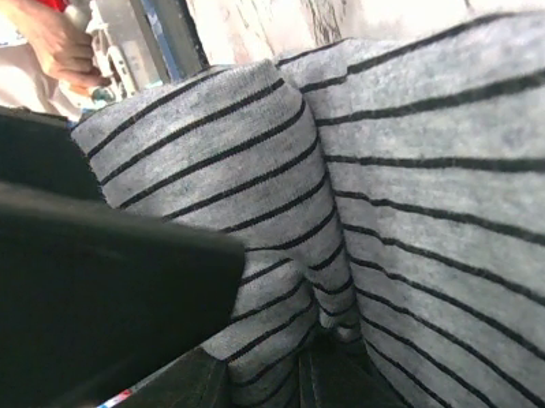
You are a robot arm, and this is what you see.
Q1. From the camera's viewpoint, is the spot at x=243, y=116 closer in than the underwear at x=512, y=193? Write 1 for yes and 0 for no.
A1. 0

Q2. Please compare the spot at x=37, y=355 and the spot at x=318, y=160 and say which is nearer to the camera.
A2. spot at x=37, y=355

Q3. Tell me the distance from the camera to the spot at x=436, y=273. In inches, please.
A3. 3.2

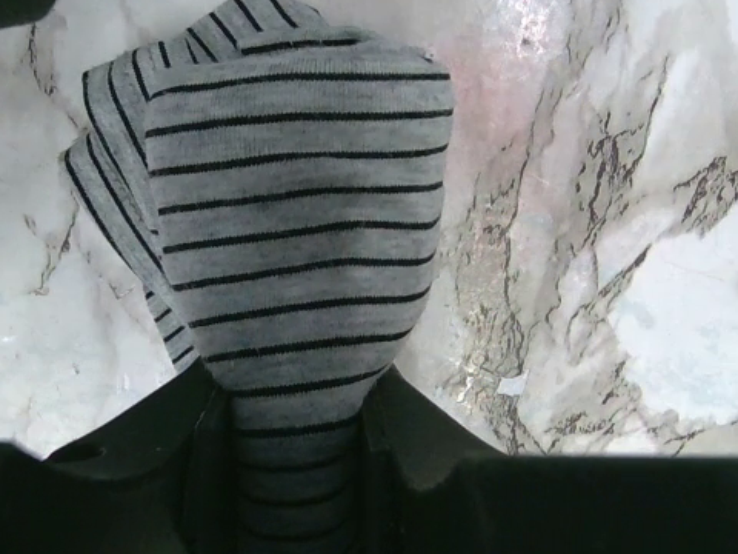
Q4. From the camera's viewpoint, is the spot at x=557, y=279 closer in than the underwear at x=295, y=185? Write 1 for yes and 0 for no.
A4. 0

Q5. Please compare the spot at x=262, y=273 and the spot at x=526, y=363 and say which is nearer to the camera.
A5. spot at x=262, y=273

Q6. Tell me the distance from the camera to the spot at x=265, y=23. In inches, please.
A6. 5.0

